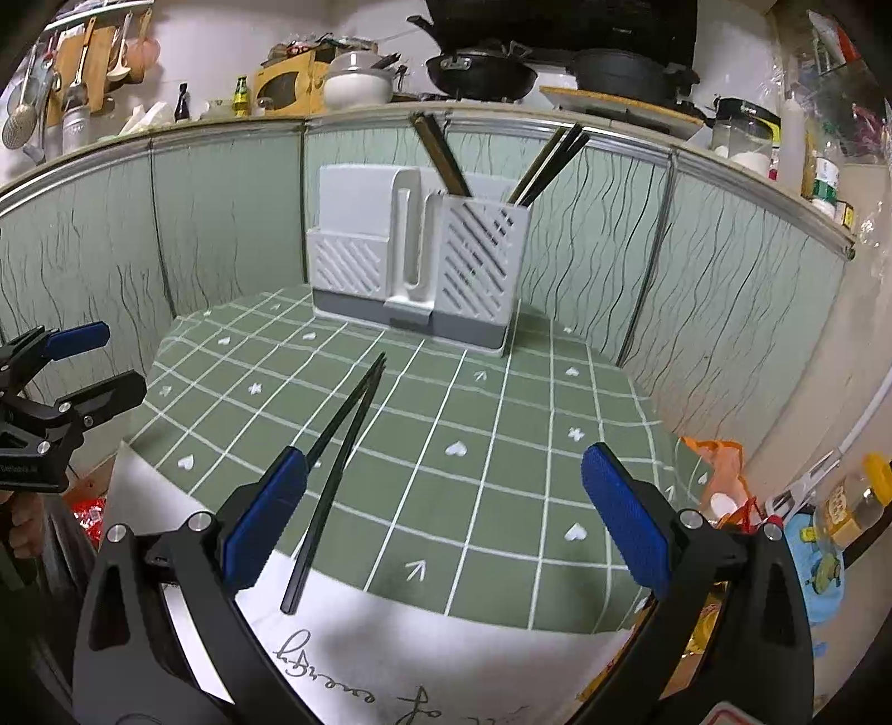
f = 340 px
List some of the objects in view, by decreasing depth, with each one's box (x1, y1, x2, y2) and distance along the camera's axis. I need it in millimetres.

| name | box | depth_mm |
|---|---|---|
| black cooking pot | [407, 16, 537, 102] | 662 |
| white utensil holder | [307, 177, 530, 354] | 332 |

